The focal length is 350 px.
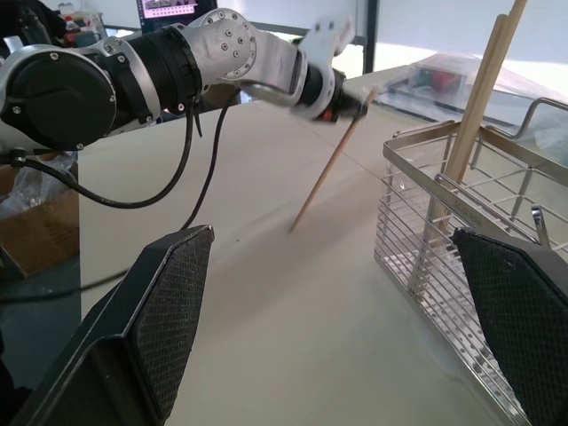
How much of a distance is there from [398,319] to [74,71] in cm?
30.8

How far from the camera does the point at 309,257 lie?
377mm

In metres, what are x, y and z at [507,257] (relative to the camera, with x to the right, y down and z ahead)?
(0.051, 0.010, 0.077)

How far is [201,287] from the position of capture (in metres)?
0.093

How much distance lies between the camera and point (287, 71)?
31.7 centimetres

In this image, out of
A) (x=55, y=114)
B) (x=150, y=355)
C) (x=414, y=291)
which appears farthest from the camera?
(x=414, y=291)

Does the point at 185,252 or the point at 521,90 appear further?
the point at 521,90

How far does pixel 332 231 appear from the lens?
1.333 ft

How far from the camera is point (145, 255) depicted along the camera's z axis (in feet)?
0.247

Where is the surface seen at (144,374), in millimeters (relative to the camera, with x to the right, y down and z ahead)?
(-24, 28, 61)

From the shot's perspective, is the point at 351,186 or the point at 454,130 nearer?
the point at 454,130

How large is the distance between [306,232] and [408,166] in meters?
0.174

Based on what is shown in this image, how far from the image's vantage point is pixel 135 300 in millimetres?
63

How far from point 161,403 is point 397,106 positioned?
700 mm

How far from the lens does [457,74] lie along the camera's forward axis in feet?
2.267

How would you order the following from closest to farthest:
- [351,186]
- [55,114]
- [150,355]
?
[150,355], [55,114], [351,186]

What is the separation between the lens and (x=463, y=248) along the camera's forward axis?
9.8 centimetres

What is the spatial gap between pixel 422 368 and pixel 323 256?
146 millimetres

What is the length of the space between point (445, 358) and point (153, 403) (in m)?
0.273

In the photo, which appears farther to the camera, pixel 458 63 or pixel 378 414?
pixel 458 63

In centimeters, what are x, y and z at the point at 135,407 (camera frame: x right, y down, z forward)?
(-2.6, 3.5, 6.2)

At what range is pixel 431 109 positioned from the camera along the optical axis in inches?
25.23

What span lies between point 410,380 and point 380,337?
1.60 inches
